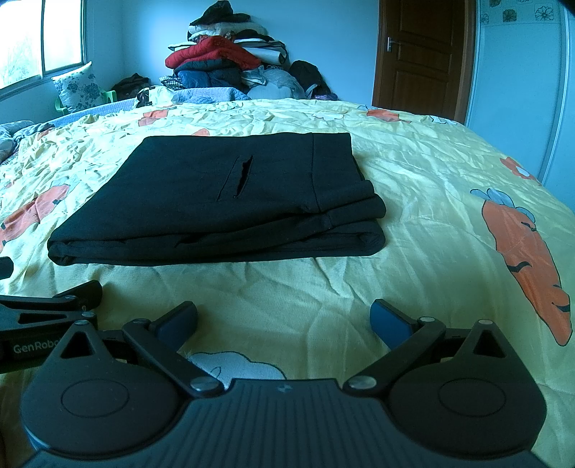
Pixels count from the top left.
With the point at <168, 329> set to zero depth, the point at <162, 173> sits at 6.1 inches.
Between the point at <124, 70> and the point at <478, 332>, the greater distance from the camera belongs to the point at <124, 70>.
When the point at <142, 182> and the point at <225, 54> are compared by distance to the camera, the closer is the point at <142, 182>.
The Euclidean distance from the point at <142, 182> to the point at <162, 173> measures 0.9 inches.
The point at <225, 54> and the point at <429, 73> are 69.8 inches apart.
